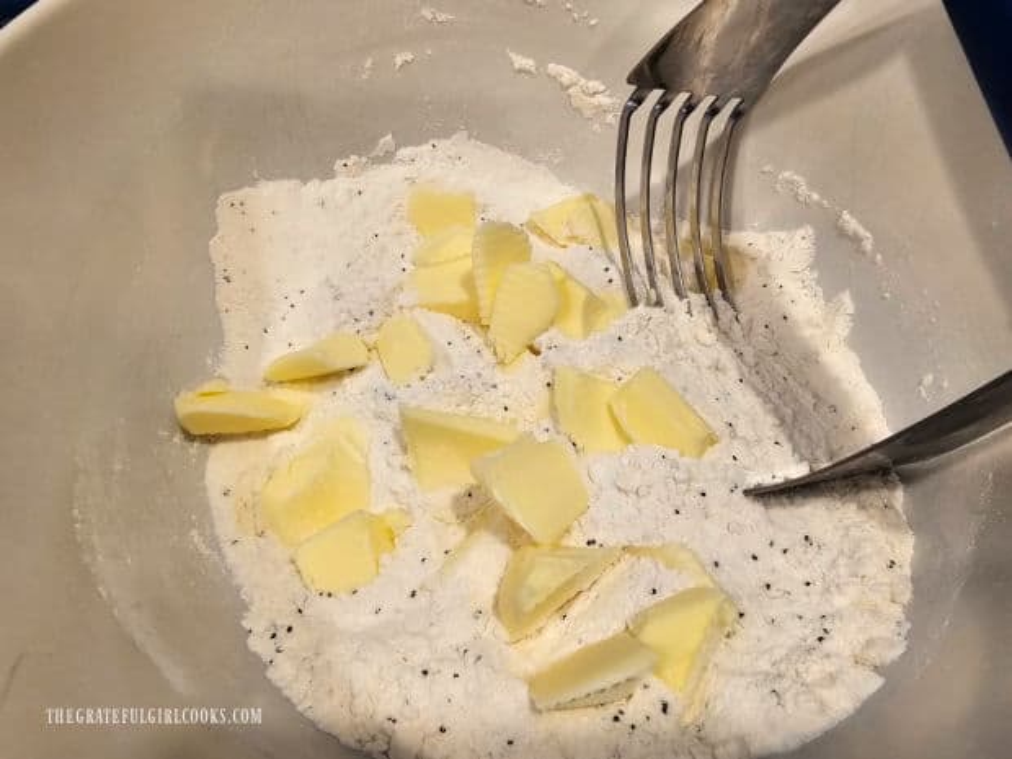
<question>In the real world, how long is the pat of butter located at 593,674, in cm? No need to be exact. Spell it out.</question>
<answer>three centimetres</answer>
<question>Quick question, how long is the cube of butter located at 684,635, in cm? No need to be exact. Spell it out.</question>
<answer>three centimetres</answer>
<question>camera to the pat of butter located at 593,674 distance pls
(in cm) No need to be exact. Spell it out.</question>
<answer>twenty-five centimetres</answer>
